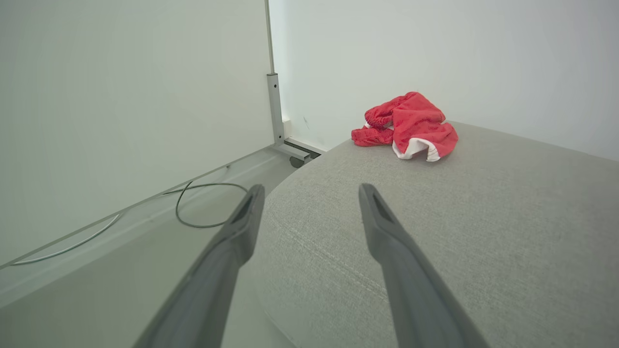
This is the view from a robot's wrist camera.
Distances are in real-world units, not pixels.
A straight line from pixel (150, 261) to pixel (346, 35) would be ninety centimetres long.
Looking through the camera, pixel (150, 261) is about sixty centimetres away.
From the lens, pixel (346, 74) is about eighty-one centimetres away.
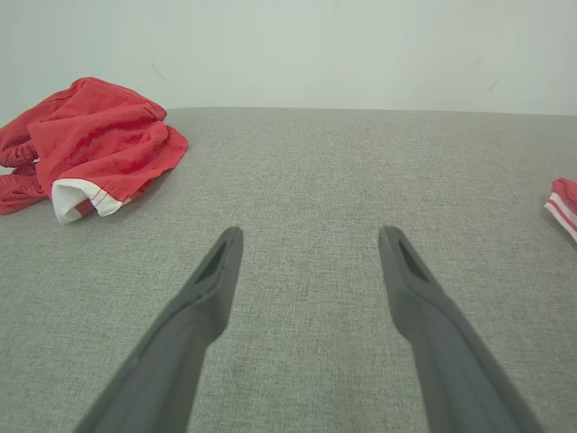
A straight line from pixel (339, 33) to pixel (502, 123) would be thirty centimetres long.
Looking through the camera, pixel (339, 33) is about fifty-five centimetres away.
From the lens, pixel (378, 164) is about thirty-one centimetres away.
